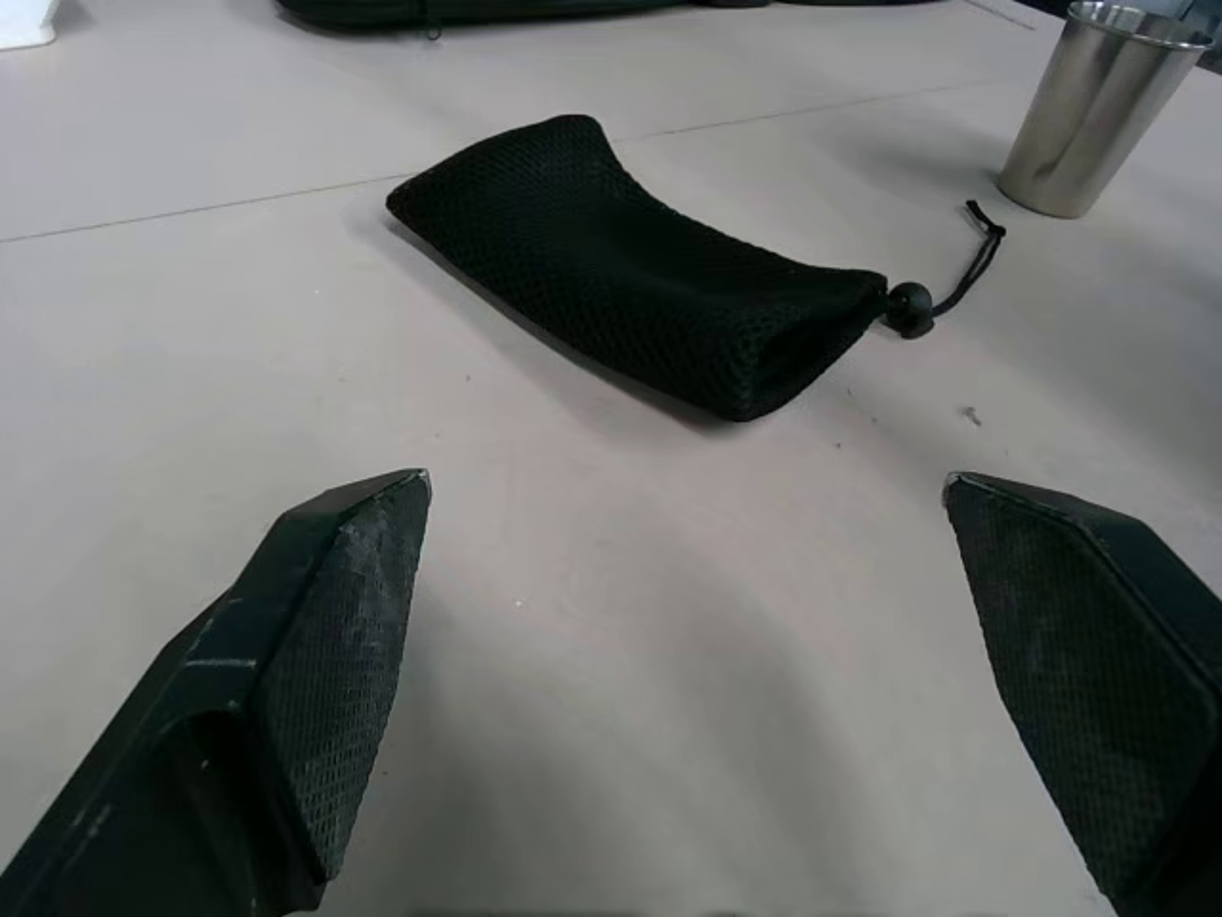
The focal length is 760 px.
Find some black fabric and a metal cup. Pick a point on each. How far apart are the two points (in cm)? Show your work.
Black fabric: at (697, 314), depth ≈ 20.2 cm
Metal cup: at (1121, 58), depth ≈ 30.6 cm
Offset across the image ≈ 22.5 cm
Depth offset = 30.6 − 20.2 = 10.4 cm
Total distance = √(offset across the image² + depth offset²) = √(22.5² + 10.4²) = 24.8 cm
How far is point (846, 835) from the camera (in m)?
0.13
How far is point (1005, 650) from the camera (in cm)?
8.7
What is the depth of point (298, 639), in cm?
6.5
